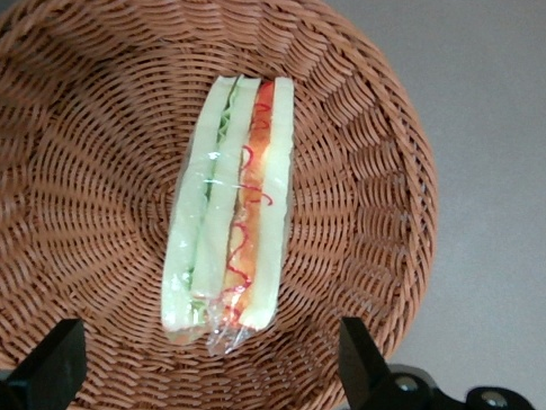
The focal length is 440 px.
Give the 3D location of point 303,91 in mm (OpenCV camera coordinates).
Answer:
(19, -71, 272)

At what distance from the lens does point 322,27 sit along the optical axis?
0.220 m

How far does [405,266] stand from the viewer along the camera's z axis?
0.839ft

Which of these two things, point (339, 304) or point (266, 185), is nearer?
point (266, 185)

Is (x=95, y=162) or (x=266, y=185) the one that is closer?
(x=266, y=185)

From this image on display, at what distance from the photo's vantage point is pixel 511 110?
0.291m

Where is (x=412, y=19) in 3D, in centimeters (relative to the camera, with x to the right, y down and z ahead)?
(9.0, -11.9, 27.5)

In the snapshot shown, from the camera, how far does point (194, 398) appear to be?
0.297 metres

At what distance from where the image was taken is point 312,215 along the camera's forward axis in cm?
28.3

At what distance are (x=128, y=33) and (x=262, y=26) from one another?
0.264 feet

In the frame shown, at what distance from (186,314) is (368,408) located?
3.70 inches

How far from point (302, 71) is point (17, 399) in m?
0.214

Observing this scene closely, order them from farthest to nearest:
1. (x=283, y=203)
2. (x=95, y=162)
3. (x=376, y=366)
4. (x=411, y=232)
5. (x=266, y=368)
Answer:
(x=266, y=368) → (x=95, y=162) → (x=411, y=232) → (x=283, y=203) → (x=376, y=366)

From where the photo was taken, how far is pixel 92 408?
28.0 centimetres

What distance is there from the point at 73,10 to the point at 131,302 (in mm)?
187

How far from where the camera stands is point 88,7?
0.736 feet

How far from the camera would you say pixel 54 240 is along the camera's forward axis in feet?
0.954

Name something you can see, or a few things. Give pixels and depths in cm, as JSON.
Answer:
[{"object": "reddish-brown basket", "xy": [19, 133], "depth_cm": 26.6}, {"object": "sandwich", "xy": [233, 207], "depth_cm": 20.1}]
